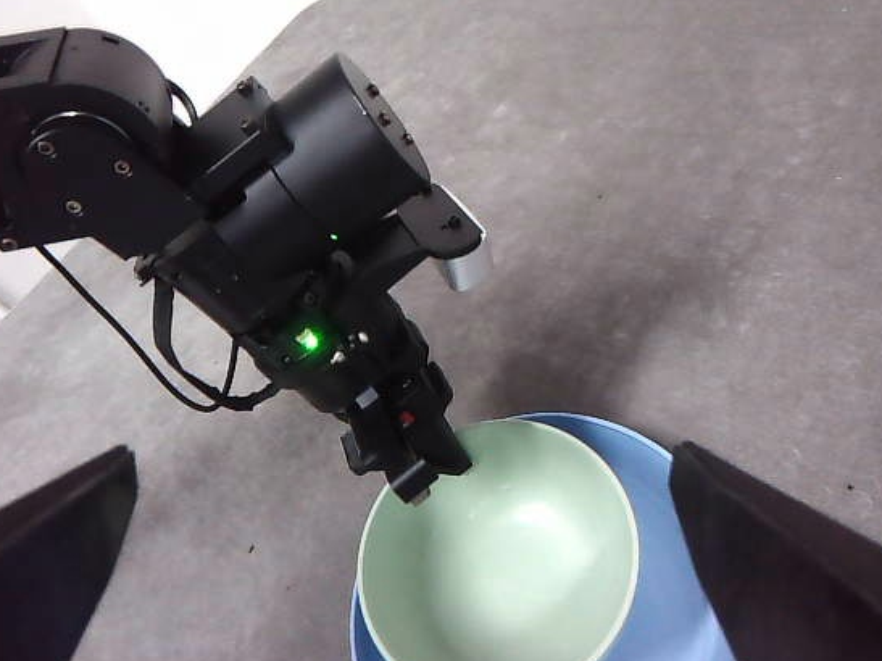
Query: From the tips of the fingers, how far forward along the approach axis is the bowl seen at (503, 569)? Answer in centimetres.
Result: 19.8 centimetres.
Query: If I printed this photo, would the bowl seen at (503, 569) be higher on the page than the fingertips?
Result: No.
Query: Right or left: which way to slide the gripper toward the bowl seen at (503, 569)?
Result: Right.
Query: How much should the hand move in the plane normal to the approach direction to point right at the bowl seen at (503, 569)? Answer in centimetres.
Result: 5.2 centimetres to the right, then 20.0 centimetres down.
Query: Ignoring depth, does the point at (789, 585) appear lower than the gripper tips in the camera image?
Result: Yes.
